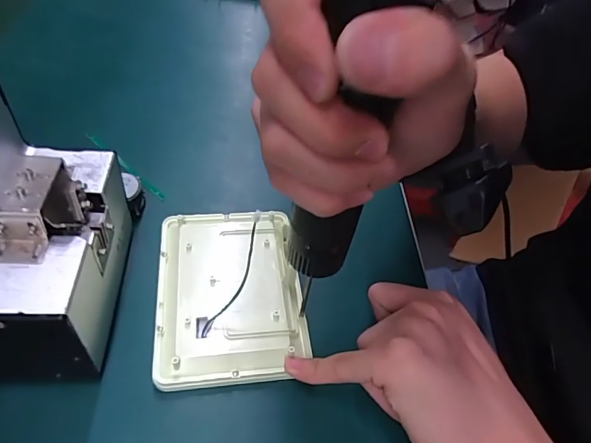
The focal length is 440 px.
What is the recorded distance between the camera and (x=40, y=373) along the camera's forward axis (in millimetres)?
264

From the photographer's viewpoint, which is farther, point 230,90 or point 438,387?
point 230,90

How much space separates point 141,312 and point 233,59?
33.8cm

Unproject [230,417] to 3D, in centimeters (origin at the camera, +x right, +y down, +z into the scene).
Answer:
(-3.9, 11.8, 26.3)

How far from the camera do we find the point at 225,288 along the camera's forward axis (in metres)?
0.302

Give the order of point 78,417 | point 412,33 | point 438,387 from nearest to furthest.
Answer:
point 412,33
point 438,387
point 78,417

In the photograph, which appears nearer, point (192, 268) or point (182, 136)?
point (192, 268)

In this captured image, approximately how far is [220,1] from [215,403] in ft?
1.836

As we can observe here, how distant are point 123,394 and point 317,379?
4.63 inches

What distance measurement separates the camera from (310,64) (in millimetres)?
141

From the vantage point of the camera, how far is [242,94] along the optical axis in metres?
0.487

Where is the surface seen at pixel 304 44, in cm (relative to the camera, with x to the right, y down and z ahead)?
(0.3, -5.6, 13.9)

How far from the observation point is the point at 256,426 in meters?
0.263

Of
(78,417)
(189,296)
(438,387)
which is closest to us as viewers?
(438,387)

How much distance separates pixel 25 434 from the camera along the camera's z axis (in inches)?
9.61

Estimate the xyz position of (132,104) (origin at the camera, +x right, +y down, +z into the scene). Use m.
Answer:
(-0.166, -0.120, 0.448)

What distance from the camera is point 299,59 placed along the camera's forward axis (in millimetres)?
141

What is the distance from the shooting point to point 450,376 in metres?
0.220

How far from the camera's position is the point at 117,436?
0.817ft

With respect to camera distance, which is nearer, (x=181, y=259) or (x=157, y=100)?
(x=181, y=259)

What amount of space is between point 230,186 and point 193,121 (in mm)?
99

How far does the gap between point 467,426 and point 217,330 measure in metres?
0.154

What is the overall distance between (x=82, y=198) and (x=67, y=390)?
0.115 metres
